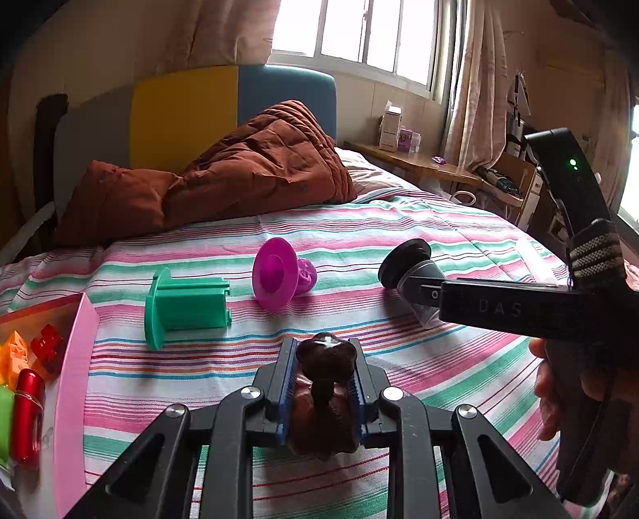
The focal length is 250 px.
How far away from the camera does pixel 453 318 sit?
107mm

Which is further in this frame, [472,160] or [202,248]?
[472,160]

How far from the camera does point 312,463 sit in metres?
0.10

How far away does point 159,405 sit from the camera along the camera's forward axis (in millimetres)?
107

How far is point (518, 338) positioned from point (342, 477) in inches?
8.86

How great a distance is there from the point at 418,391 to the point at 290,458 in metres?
0.10

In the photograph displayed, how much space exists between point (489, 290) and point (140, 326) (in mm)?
230

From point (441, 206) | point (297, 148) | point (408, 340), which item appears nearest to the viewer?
point (408, 340)

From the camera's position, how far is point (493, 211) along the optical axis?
1531 mm

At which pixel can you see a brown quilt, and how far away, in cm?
(239, 172), 30.8 cm

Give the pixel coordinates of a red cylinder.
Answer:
[30, 415]

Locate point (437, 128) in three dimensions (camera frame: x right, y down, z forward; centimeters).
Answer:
(78.8, -89.8, 137.6)

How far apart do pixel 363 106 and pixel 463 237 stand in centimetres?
111.7

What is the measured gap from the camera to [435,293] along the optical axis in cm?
15.1

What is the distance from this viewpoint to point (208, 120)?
0.68 m

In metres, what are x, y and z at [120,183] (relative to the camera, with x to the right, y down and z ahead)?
(-0.246, -0.103, 0.227)

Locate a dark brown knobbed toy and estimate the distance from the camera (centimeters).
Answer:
(325, 411), 8.7 centimeters

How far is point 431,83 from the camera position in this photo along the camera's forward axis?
1.26 meters

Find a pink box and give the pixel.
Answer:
[73, 383]

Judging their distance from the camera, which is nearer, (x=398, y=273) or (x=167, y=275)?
(x=167, y=275)

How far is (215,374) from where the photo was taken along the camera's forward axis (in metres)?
0.14

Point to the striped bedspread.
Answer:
(401, 233)
